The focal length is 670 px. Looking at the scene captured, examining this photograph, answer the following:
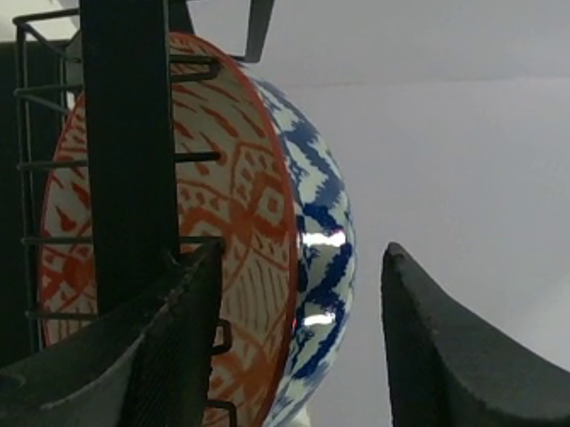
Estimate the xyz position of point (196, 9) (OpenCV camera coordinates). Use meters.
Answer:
(-0.092, -0.213, 0.686)

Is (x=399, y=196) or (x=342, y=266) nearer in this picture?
(x=342, y=266)

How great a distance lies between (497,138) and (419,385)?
1.090m

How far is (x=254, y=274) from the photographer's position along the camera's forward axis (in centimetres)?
14.8

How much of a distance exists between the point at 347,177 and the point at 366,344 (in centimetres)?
26.9

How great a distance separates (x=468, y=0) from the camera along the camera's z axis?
711 mm

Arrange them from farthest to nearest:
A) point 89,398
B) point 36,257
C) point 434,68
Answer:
1. point 434,68
2. point 36,257
3. point 89,398

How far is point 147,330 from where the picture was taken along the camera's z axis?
0.315 ft

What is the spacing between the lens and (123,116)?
144mm

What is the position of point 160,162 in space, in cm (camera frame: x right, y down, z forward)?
(-2.7, -1.1, 14.5)

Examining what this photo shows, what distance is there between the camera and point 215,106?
0.156 metres

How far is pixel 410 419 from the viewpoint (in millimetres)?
86

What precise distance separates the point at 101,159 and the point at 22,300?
0.180m

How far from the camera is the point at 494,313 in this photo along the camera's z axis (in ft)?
3.573

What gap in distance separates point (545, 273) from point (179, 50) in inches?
41.57

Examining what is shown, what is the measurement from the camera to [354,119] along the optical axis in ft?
3.558

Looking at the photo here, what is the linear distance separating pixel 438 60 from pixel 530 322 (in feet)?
1.533

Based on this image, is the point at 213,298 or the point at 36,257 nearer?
the point at 213,298

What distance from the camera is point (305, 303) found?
140mm

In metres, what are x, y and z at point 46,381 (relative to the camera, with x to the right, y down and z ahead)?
(-0.027, 0.019, 0.079)

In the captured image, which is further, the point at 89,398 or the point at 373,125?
the point at 373,125

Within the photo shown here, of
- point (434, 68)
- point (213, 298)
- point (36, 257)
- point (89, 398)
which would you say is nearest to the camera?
point (89, 398)
